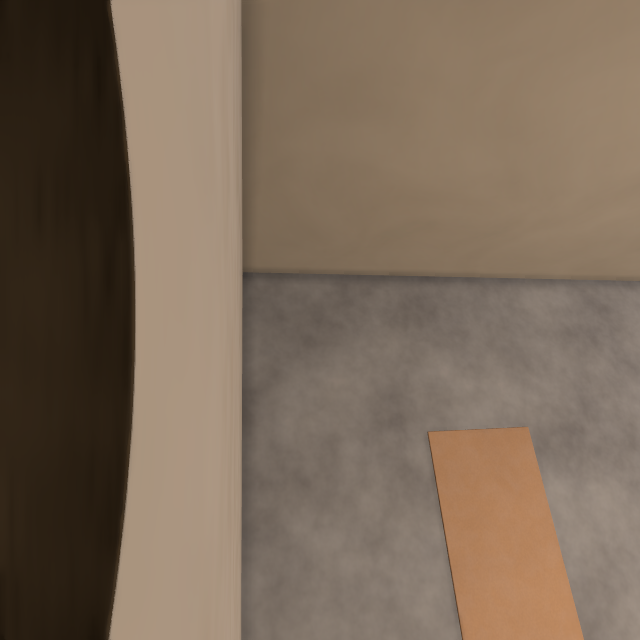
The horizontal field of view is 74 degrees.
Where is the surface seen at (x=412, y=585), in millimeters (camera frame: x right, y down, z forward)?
(235, 674, 1065)

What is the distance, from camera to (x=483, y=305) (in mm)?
1449

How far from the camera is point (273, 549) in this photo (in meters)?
1.047

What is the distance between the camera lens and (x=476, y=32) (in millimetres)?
694

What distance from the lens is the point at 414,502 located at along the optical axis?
114.8cm

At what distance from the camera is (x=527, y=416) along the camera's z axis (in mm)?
1307

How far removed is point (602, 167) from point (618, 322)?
0.743 meters

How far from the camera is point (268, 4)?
2.076 ft

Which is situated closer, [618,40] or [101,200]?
[101,200]

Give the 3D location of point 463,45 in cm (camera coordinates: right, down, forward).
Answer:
(24.4, -46.6, 71.2)

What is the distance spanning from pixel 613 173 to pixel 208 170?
127.6 cm

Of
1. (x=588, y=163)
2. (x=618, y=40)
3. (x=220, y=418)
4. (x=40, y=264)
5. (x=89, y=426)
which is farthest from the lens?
(x=588, y=163)

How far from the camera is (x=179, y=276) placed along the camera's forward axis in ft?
0.101

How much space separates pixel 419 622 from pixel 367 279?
964mm

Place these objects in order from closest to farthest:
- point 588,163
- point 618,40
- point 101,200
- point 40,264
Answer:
point 40,264 < point 101,200 < point 618,40 < point 588,163

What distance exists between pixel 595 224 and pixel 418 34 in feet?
2.858

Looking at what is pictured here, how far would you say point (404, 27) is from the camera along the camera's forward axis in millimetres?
678

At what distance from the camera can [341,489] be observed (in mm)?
1130

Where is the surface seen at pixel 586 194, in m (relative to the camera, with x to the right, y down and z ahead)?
(0.702, -0.331, 1.105)

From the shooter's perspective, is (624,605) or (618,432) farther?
(618,432)

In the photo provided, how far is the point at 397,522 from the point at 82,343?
1.058 metres

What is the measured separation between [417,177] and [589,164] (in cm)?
41.2
